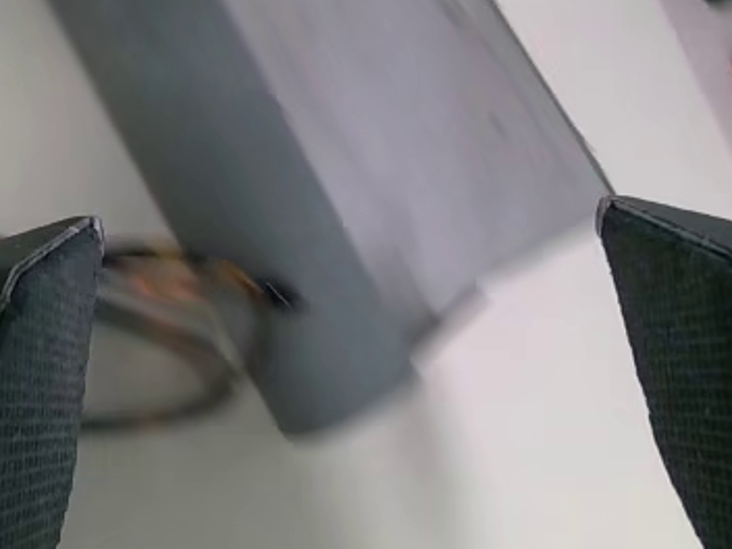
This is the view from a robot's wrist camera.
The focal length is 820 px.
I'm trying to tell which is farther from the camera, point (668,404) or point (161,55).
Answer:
point (161,55)
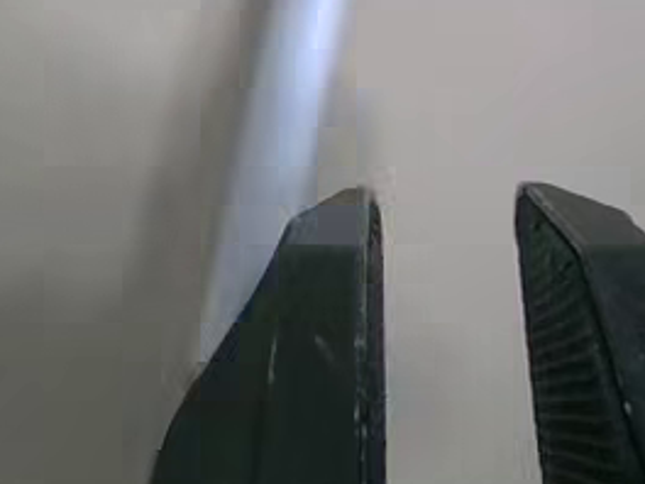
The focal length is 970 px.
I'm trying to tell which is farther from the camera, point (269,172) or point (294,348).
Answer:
point (269,172)
